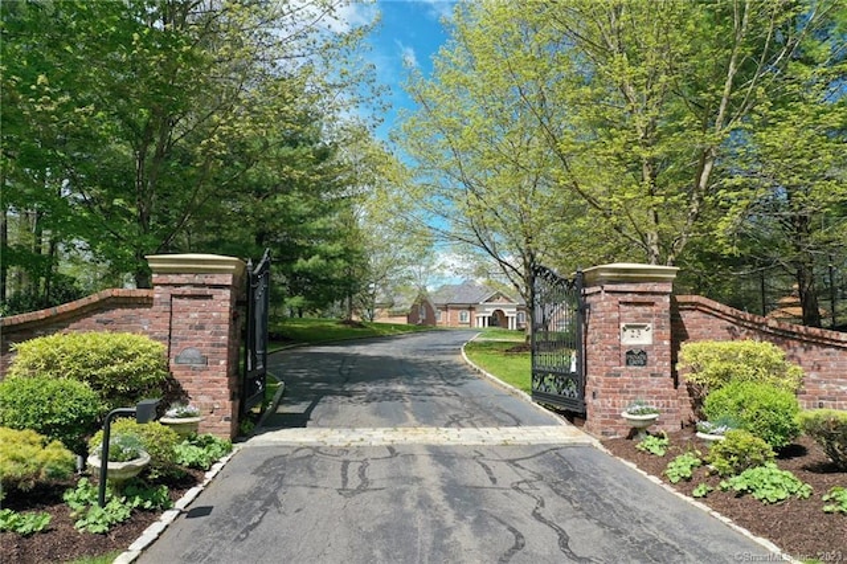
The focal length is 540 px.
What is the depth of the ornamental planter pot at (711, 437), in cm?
638.3
